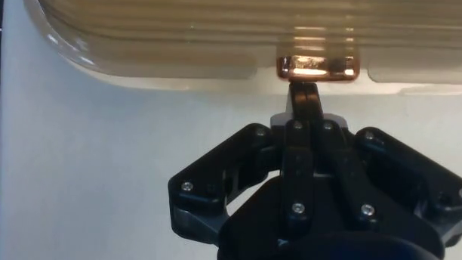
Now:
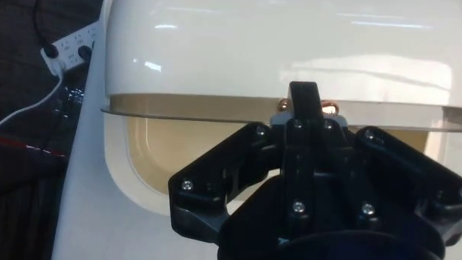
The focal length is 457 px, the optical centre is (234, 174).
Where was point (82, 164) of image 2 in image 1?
[20, 24]
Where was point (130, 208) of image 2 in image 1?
[93, 88]
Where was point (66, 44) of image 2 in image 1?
out of view
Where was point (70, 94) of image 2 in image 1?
out of view
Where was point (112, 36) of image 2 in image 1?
out of view
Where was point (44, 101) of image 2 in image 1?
out of view
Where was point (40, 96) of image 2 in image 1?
out of view
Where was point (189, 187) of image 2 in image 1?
moved
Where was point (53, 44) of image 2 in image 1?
out of view
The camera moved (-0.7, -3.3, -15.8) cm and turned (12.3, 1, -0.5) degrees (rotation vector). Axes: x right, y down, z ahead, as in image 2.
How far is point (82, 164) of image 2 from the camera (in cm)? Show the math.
Same point in image 1: (20, 24)
Lens distortion: small
With the camera's turn undone = (20, 24) rotated by (-12.3, -1, 0.5) degrees = (21, 124)
Shift in x = 21 - 82 = -61 px
Pixels from centre = 21 - 234 = -213 px
Depth = (focal length * move right - pixels from centre * move ahead) / shift = (457 * (-0.7) - (-213) * (-15.8)) / (-61) = (-319.9 - 3365.4) / (-61) = -3685.3 / (-61) = 60.4 cm
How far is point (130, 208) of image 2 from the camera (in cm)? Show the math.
Same point in image 1: (93, 88)
Lens distortion: small
With the camera's turn undone = (93, 88) rotated by (-12.3, -1, 0.5) degrees = (87, 186)
Shift in x = 87 - 130 = -43 px
Pixels from centre = 87 - 234 = -147 px
Depth = (focal length * move right - pixels from centre * move ahead) / shift = (457 * (-0.7) - (-147) * (-15.8)) / (-43) = (-319.9 - 2322.6) / (-43) = -2642.5 / (-43) = 61.5 cm
